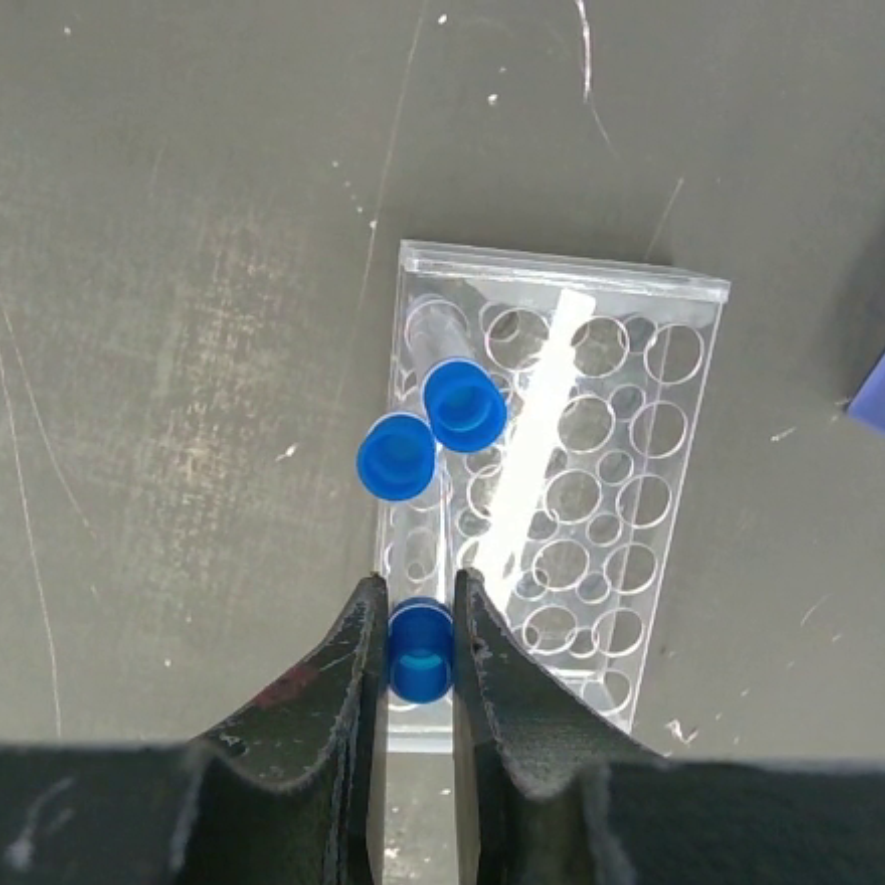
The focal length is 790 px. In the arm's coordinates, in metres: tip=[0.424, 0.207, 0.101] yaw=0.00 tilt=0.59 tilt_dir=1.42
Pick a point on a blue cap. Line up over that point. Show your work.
Blue cap: at (421, 642)
Where the gripper would land: (426, 596)
Error right in the picture ≈ -0.003 m
Error up in the picture ≈ 0.001 m
Picture right, in the arm's axes = (cos(yaw), sin(yaw)) = (cos(0.00), sin(0.00)) = (1.000, 0.000)
Picture up, in the arm's axes = (-sin(yaw), cos(yaw)) = (0.000, 1.000)
Move = error right × picture right + error up × picture up = -0.003 × (1.000, 0.000) + 0.001 × (0.000, 1.000) = (-0.003, 0.001) m
Target = tip + move = (0.424, 0.207) + (-0.003, 0.001) = (0.421, 0.208) m
Distance to move = √((-0.003)² + 0.001²) = 0.003 m
Lined up before the move (within 0.02 m)? 0.003 < 0.02, so yes
